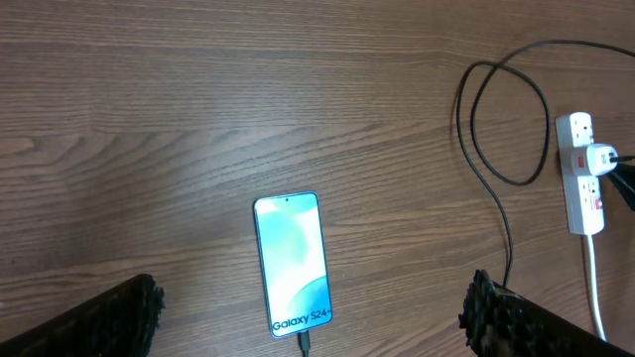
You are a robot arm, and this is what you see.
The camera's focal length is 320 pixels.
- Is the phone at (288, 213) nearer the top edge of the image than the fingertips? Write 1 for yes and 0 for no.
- 1.
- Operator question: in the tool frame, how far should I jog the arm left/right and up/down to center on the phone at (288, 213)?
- Go 34 millimeters to the left and 126 millimeters down.
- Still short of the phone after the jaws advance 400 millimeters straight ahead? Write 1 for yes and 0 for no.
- 0
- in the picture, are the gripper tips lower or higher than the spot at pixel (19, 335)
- In the picture, the gripper tips appear higher than the spot at pixel (19, 335).
